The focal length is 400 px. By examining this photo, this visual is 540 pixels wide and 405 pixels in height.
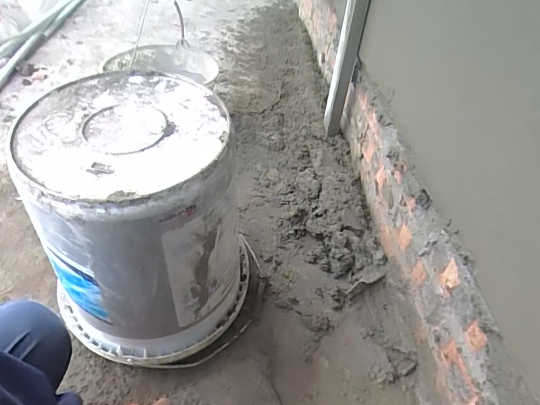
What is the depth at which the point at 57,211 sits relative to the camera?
1.312 feet

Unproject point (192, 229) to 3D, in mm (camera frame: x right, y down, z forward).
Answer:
(-89, 31, 460)

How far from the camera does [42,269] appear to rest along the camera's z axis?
745 millimetres

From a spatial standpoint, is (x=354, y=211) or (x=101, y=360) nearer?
(x=101, y=360)

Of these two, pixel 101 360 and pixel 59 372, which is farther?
pixel 101 360

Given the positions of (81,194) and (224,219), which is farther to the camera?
(224,219)

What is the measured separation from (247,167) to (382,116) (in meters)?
0.348

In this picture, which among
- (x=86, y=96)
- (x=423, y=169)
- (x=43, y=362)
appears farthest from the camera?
(x=423, y=169)

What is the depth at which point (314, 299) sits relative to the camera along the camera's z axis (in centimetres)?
73.6

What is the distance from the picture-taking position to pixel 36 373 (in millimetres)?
412

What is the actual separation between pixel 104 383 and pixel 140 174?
1.261 feet

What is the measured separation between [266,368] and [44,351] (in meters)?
0.330

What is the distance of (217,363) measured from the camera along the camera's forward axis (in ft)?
2.091

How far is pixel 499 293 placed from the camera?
1.577ft

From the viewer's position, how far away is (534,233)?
1.539 ft

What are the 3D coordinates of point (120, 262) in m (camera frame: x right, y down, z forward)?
(-0.169, 0.068, 0.448)

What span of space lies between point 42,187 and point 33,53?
1.233 meters

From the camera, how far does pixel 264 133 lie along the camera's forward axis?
3.400 ft

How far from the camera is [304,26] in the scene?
52.17 inches

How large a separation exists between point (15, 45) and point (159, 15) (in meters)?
0.573

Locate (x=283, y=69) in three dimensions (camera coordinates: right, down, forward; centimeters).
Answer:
(3.9, -40.8, 123.9)

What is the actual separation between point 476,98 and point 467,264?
219mm

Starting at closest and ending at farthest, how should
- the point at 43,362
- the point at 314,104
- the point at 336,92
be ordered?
the point at 43,362 < the point at 336,92 < the point at 314,104
